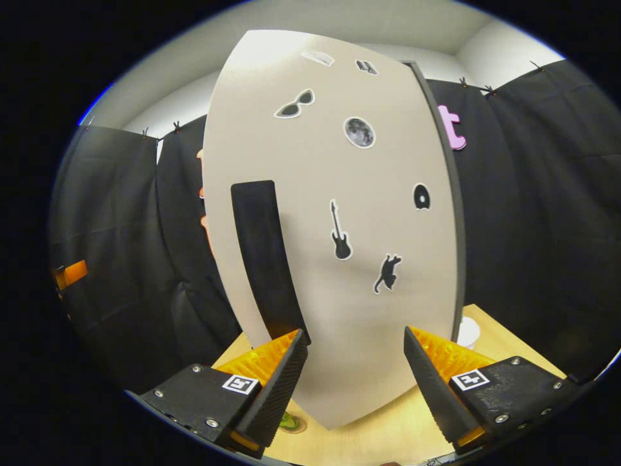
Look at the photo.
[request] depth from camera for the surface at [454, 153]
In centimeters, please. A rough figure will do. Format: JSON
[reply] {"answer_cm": 65}
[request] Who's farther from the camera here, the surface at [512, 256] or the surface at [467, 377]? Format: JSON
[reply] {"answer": "surface at [512, 256]"}
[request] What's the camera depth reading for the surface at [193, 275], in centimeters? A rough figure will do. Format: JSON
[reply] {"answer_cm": 79}
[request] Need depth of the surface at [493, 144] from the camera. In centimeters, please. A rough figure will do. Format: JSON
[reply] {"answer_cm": 58}
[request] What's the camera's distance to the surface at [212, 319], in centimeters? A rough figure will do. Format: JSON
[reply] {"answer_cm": 74}
